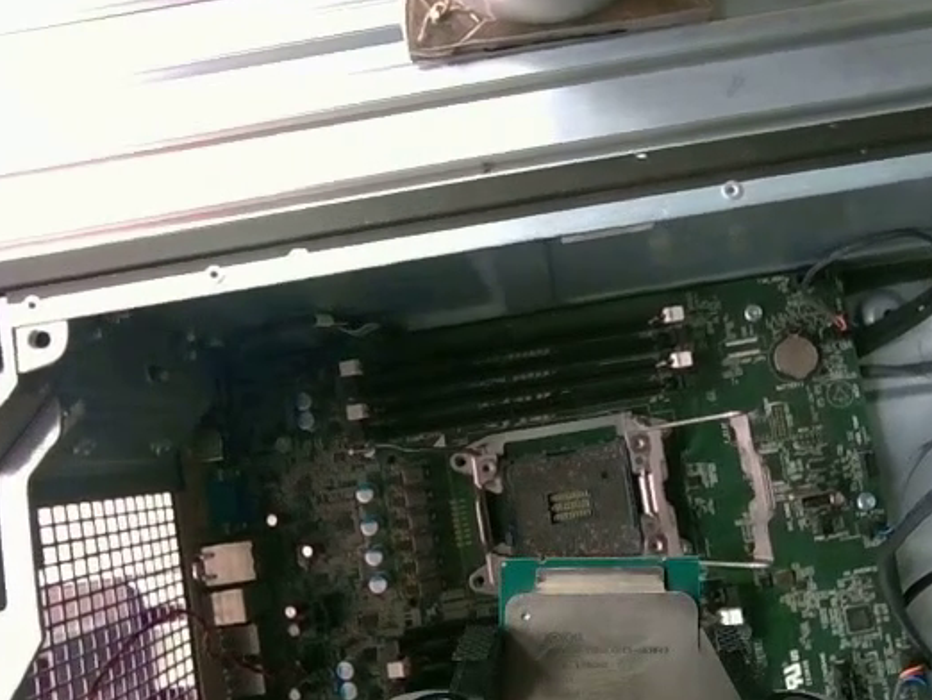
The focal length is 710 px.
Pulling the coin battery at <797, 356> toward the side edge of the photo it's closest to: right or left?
right
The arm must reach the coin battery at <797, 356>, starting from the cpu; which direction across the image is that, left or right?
right
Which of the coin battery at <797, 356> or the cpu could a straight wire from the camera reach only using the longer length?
the coin battery
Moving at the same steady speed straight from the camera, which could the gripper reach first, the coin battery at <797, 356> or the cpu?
the cpu
